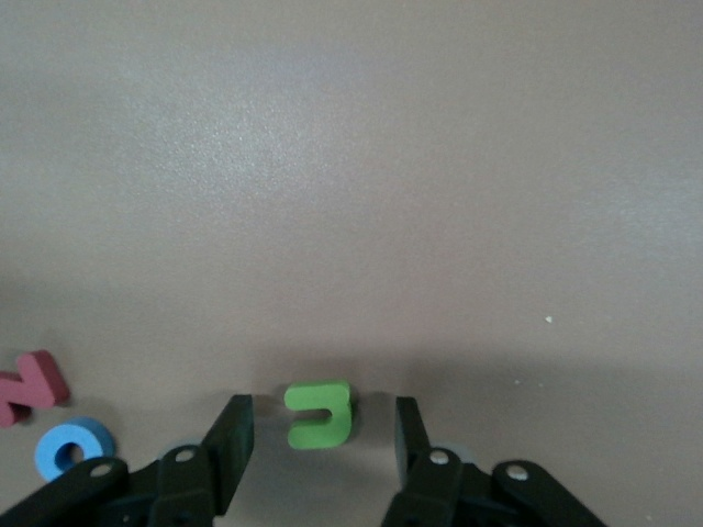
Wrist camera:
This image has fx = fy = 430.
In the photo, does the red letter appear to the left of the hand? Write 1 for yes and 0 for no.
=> 1
